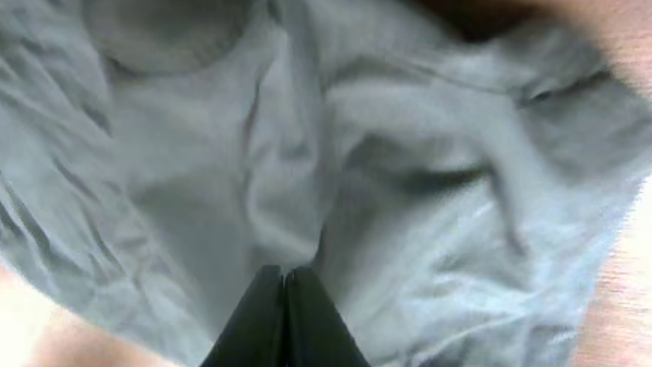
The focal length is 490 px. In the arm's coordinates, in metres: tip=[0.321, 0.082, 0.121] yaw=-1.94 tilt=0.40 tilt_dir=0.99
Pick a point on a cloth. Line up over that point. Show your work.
Cloth: pixel (144, 93)
Where the gripper would land: (400, 105)
Error right in the picture ≈ -0.128 m
Error up in the picture ≈ -0.010 m, ignoring height (the point only appears above the landing spot because of the viewpoint)
Picture right, in the arm's axes = (cos(yaw), sin(yaw)) = (cos(-1.94), sin(-1.94)) = (-0.361, -0.933)
Picture up, in the arm's axes = (-sin(yaw), cos(yaw)) = (0.933, -0.361)
Move = error right * picture right + error up * picture up = -0.128 * (-0.361, -0.933) + (-0.010) * (0.933, -0.361) = (0.037, 0.123) m
Goal = tip + move = (0.321, 0.082) + (0.037, 0.123) = (0.358, 0.205) m
Length of the move = sqrt(0.037^2 + 0.123^2) = 0.128 m
Lined up to begin with (within 0.02 m)? 0.128 >= 0.02, so no
